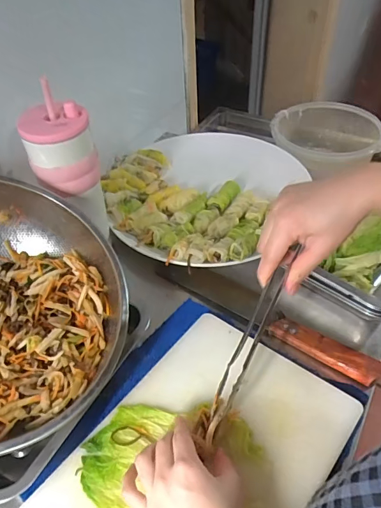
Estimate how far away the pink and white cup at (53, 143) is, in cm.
49.2
